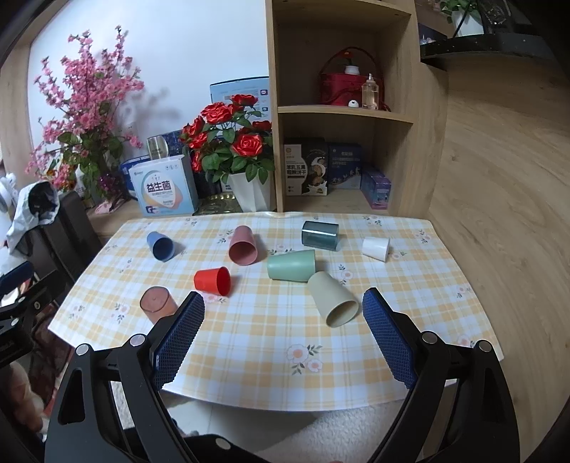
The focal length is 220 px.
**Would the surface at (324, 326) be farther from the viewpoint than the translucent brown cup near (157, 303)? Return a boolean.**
True

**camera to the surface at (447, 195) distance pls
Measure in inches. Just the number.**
20.9

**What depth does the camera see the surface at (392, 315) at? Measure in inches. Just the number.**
3.3

